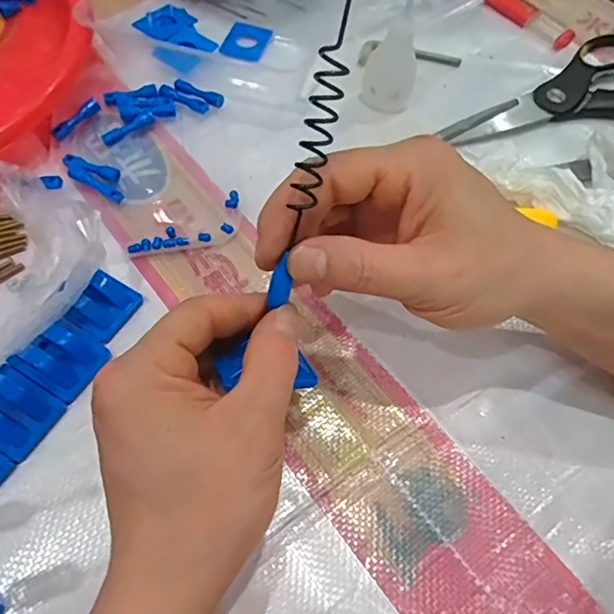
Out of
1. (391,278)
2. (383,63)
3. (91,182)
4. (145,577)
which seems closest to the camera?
(145,577)

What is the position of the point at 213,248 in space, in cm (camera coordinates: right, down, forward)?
(-5.7, -3.6, 31.2)

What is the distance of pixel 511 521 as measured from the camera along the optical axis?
247 mm

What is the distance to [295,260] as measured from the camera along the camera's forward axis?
208 millimetres

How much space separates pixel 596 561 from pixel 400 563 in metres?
0.094

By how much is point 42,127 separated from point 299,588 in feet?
1.098

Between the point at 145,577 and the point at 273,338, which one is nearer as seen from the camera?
the point at 145,577

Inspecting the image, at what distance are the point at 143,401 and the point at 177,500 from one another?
35mm

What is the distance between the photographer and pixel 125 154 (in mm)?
344

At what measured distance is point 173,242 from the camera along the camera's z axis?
30.8 centimetres

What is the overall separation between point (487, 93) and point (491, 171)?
0.096 meters

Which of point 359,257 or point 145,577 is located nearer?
point 145,577

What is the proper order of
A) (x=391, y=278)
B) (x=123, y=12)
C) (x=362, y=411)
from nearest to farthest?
(x=391, y=278)
(x=362, y=411)
(x=123, y=12)

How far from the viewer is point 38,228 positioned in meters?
0.300

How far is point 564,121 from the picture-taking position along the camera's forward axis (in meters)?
0.375

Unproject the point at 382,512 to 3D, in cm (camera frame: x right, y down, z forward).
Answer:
(3.7, 9.9, 24.7)

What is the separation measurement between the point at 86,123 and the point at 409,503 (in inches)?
12.46

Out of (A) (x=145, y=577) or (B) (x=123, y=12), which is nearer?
(A) (x=145, y=577)

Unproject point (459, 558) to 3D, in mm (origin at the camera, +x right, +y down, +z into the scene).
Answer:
(71, 117, 238)

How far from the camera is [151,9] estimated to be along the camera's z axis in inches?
16.24

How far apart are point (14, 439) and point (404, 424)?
195 mm

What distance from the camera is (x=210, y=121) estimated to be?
14.25 inches

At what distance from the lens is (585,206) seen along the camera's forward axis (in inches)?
12.46
